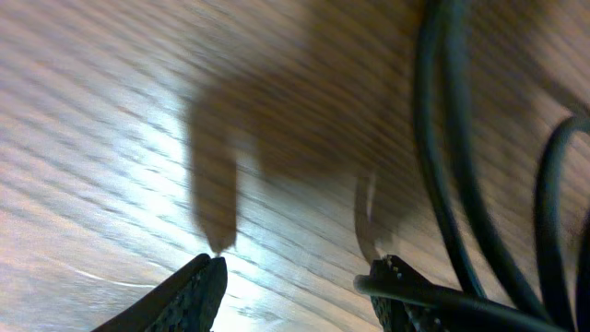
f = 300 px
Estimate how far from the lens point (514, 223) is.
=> Maybe 11.0 centimetres.
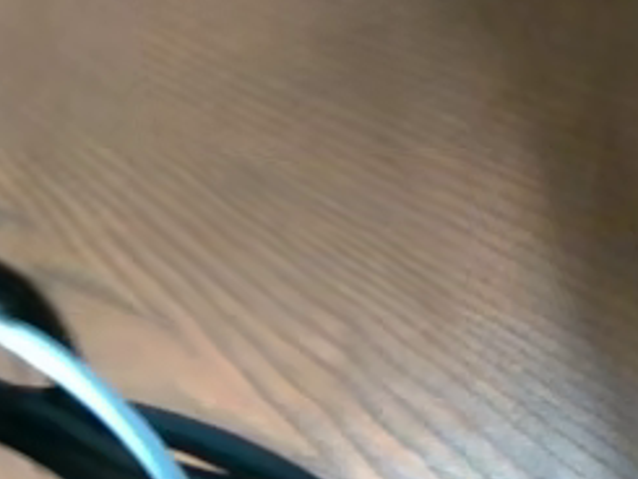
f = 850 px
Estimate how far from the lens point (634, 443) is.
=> Maybe 20.8 centimetres.
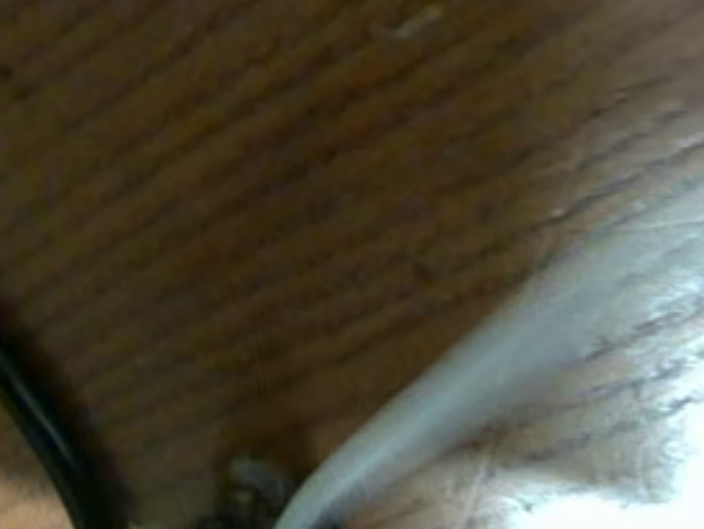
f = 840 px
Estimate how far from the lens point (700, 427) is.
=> Maybe 8.6 centimetres.
